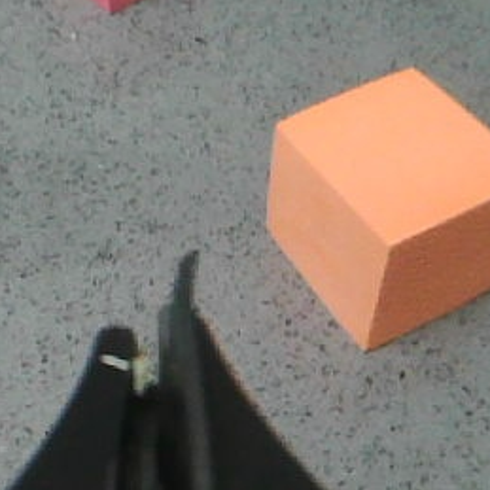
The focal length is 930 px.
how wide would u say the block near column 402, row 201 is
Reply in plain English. 82 millimeters or so.
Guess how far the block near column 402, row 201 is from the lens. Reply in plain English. It's 287 millimeters away.
